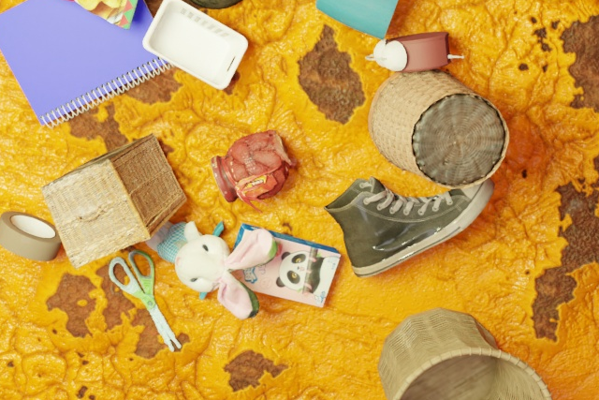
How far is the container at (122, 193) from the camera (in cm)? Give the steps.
Edge pixels: (55, 227), (175, 175)
Actual size parallel to the image plane: about 17.6 cm
Size in the image = sqrt((175 - 55)^2 + (227 - 175)^2) = 131 px
Focal length: about 860 px
Depth = focal length * actual size / size in the image = 860 * 17.6 / 131 = 115.5 cm
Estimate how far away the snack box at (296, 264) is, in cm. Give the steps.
Edge pixels: (241, 271), (328, 295)
Actual size parallel to the image plane: about 13.0 cm
Size in the image = sqrt((328 - 241)^2 + (295 - 271)^2) = 90 px
Depth = focal length * actual size / size in the image = 860 * 13.0 / 90 = 124.2 cm
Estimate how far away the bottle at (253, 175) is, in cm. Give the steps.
Edge pixels: (221, 193), (284, 147)
Actual size parallel to the image plane: about 11.0 cm
Size in the image = sqrt((284 - 221)^2 + (193 - 147)^2) = 78 px
Depth = focal length * actual size / size in the image = 860 * 11.0 / 78 = 121.3 cm
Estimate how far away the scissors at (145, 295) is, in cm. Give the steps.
Edge pixels: (109, 262), (181, 347)
Actual size parallel to the image plane: about 16.7 cm
Size in the image = sqrt((181 - 109)^2 + (347 - 262)^2) = 111 px
Depth = focal length * actual size / size in the image = 860 * 16.7 / 111 = 129.4 cm
